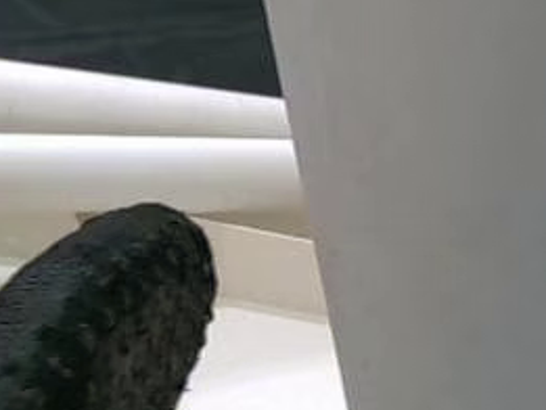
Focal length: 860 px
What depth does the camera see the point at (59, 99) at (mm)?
From where the picture was taken, the point at (59, 99) is about 315 mm away.
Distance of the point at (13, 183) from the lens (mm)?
The depth at the point at (13, 183) is 286 mm.
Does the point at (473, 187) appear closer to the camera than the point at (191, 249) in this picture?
Yes.
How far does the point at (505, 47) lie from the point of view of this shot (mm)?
From where the picture was taken, the point at (505, 47) is about 51 mm away.
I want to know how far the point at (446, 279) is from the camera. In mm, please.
The point at (446, 279) appears at a camera distance of 61 mm.
